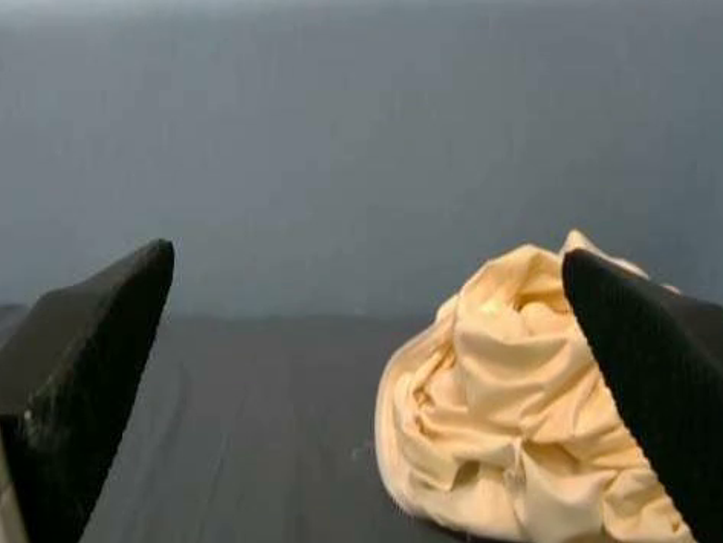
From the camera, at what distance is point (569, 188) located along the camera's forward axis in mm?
703

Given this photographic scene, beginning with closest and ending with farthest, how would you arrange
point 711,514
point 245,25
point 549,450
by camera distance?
point 711,514, point 549,450, point 245,25

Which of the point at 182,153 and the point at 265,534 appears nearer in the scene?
the point at 265,534

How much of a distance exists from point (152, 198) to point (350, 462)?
42.8 centimetres

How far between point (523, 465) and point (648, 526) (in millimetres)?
79

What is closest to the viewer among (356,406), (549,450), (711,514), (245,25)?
(711,514)

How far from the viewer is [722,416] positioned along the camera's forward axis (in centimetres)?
8.6

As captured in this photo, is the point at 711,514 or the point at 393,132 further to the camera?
the point at 393,132

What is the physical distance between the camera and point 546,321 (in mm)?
401

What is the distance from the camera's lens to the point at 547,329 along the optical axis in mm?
399

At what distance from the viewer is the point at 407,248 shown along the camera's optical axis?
71.5 cm

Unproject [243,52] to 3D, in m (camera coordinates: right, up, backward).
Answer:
(-0.159, 0.220, -0.652)

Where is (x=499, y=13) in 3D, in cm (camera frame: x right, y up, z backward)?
(17.7, 25.1, -65.3)

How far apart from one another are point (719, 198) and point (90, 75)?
0.873 metres

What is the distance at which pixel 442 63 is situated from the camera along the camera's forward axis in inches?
26.11

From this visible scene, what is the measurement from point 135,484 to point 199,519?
7.3 cm

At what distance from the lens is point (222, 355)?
59.1cm

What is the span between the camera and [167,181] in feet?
2.243

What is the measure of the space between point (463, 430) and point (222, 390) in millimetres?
264

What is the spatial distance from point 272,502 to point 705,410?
1.227ft

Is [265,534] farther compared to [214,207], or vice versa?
[214,207]

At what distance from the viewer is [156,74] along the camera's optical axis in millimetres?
654

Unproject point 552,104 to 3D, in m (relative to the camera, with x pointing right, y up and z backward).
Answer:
(0.254, 0.167, -0.678)
